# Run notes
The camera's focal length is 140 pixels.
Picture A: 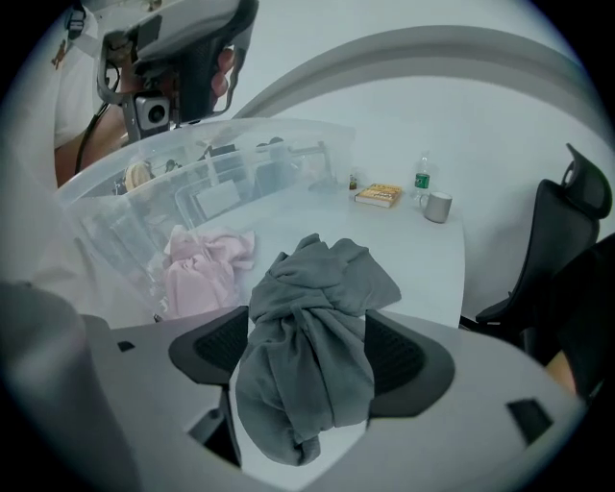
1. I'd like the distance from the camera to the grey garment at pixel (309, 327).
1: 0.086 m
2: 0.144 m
2
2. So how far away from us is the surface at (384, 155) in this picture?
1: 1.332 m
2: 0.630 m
2
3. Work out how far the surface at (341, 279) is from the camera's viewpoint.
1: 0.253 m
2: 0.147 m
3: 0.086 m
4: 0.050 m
1
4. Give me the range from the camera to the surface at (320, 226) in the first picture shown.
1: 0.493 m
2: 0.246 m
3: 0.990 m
1
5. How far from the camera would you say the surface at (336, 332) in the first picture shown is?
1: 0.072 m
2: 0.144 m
2
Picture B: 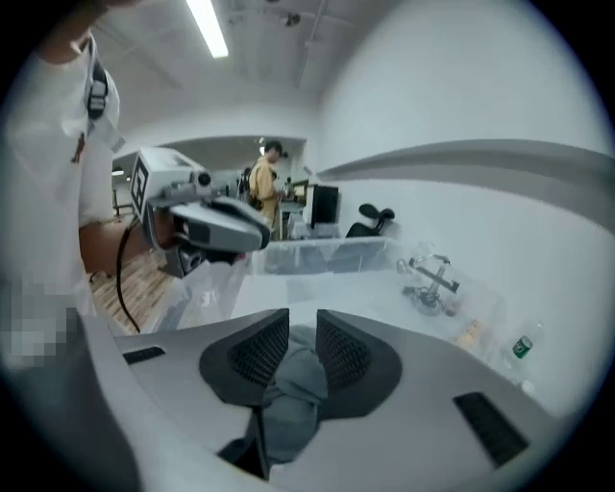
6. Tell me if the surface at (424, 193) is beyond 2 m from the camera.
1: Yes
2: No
2
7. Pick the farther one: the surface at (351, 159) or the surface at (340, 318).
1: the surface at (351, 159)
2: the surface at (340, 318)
1
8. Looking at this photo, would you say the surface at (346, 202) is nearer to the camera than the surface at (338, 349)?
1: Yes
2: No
2
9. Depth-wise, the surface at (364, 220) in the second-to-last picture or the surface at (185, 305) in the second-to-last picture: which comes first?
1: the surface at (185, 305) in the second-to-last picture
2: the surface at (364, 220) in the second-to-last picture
1
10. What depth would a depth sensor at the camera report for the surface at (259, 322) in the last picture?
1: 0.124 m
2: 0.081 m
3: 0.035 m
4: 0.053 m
2
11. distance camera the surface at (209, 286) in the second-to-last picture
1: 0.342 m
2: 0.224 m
2
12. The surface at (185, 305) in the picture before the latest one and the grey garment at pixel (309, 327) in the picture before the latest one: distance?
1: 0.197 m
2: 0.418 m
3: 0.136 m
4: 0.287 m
1
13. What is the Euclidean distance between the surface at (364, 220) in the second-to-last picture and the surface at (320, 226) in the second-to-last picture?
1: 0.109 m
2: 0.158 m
2
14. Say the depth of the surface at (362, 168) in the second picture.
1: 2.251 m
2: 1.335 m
2
